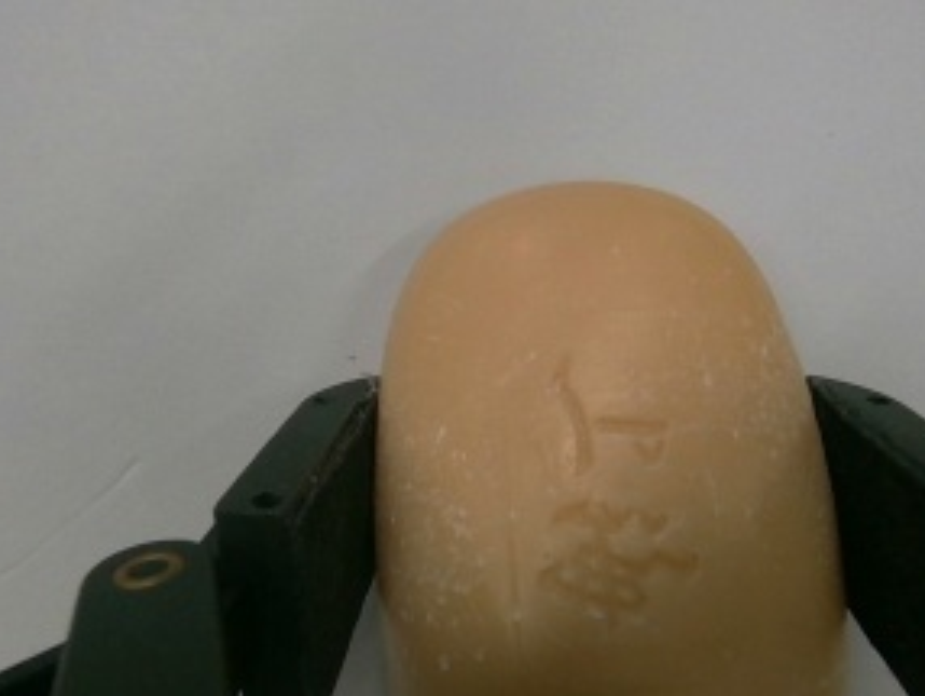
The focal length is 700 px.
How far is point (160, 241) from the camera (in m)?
0.119
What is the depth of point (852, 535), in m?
0.081
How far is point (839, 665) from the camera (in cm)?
7.6
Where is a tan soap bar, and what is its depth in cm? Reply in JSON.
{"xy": [609, 564], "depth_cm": 6.8}
